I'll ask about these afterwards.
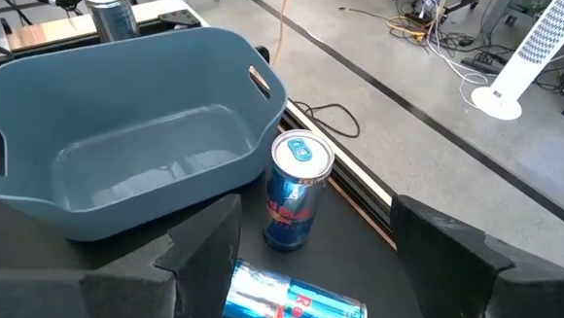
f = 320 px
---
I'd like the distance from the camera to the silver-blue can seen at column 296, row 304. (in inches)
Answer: 10.4
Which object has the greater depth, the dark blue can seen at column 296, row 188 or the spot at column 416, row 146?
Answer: spot at column 416, row 146
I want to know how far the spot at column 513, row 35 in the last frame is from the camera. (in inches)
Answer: 98.6
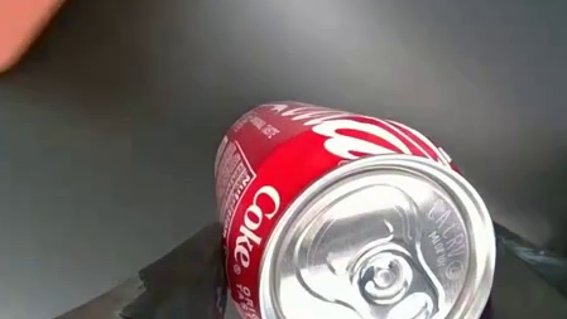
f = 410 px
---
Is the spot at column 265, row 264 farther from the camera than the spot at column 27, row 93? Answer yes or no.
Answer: No.
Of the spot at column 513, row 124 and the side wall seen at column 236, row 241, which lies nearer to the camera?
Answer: side wall seen at column 236, row 241
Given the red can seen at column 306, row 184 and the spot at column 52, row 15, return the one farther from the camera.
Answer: spot at column 52, row 15
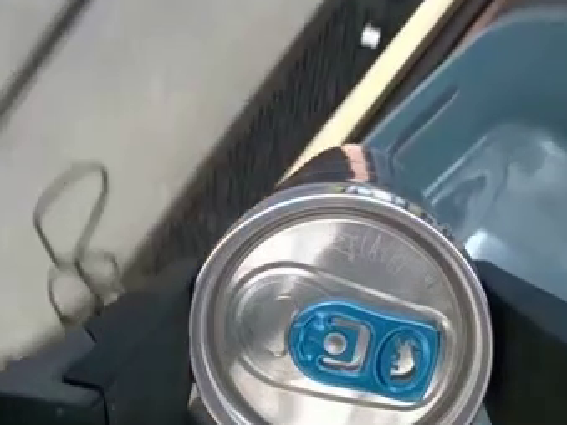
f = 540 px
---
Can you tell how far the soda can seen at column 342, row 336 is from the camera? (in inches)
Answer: 3.4
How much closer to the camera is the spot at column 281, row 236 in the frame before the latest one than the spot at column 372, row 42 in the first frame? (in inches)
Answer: 87.8
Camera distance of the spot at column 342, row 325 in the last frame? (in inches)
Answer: 3.4
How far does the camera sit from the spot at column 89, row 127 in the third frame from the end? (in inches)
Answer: 15.9
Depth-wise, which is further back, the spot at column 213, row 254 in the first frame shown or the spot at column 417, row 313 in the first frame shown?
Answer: spot at column 417, row 313 in the first frame shown
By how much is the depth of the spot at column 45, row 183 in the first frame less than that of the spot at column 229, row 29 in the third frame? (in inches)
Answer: 44.1
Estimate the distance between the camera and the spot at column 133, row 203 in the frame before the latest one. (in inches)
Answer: 9.3
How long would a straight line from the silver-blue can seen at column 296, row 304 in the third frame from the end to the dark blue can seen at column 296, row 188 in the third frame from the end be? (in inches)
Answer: 3.9
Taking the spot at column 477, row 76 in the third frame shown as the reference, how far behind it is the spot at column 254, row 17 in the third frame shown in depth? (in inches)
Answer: 44.9
